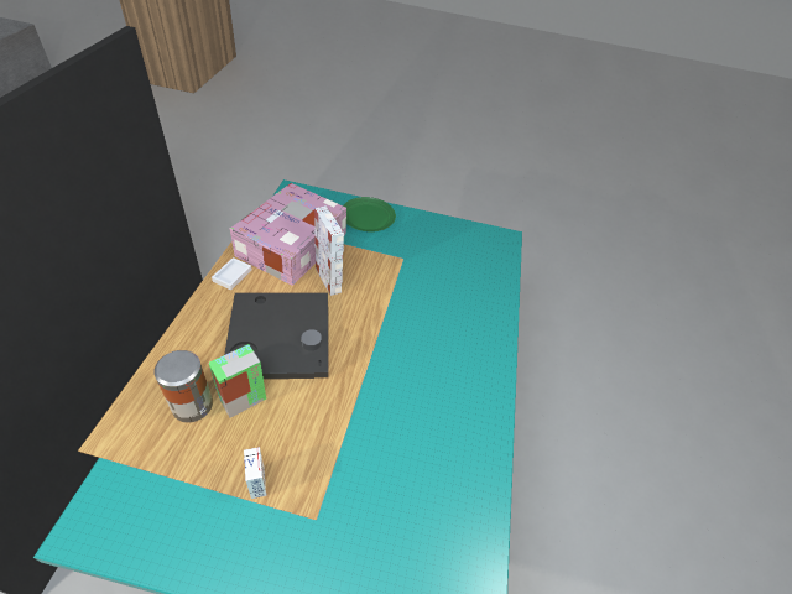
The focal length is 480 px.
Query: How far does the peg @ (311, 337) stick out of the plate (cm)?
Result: 1.7
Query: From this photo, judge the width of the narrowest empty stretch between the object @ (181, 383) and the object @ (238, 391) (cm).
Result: 1.1
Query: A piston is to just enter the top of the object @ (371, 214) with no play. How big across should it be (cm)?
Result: 13.5
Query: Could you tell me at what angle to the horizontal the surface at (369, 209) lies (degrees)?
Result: 2
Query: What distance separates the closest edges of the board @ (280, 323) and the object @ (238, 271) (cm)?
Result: 2.6
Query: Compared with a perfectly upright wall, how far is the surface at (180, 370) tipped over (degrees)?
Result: 90
